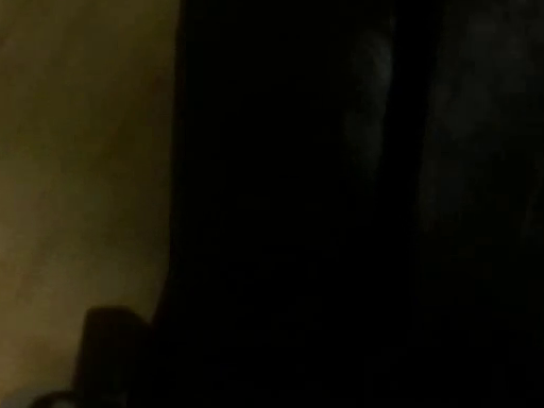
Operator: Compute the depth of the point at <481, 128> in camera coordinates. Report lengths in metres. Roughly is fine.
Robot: 0.12
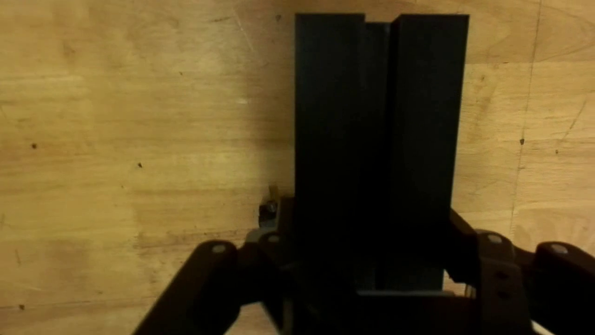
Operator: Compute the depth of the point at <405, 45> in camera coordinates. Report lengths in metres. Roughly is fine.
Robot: 0.13
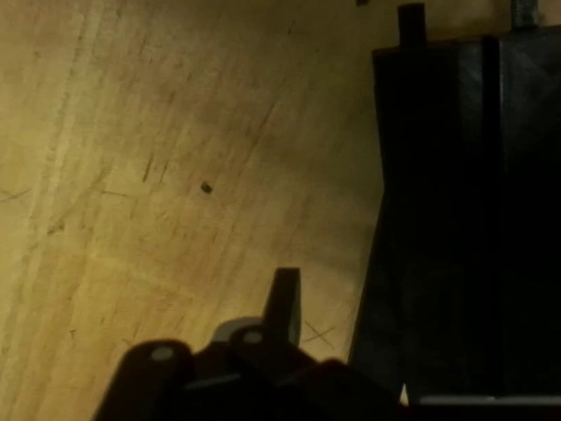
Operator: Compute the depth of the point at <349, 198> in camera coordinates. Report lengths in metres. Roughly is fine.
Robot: 0.20
